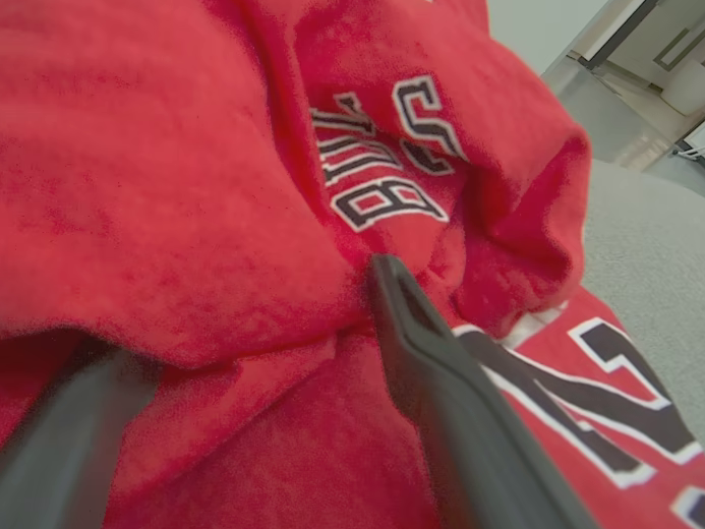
Operator: I'd like the distance from the camera to the seat at (700,297).
Robot: Its depth is about 15.9 in.
Operator: I'd like the distance from the camera to the point at (483,418).
Robot: Its depth is about 3.0 in.
Operator: I'd like the distance from the camera to the point at (656,349).
Robot: Its depth is about 11.8 in.
